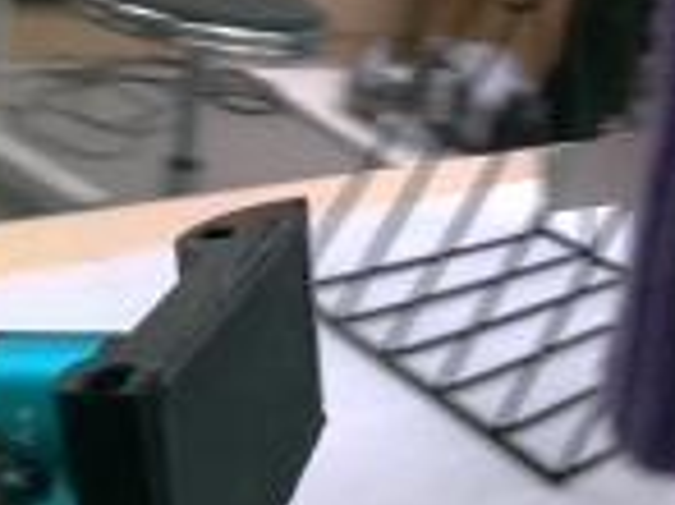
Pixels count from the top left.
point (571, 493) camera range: 362 mm
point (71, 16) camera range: 2772 mm
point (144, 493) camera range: 76 mm
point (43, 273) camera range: 453 mm
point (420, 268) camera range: 512 mm
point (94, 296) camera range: 440 mm
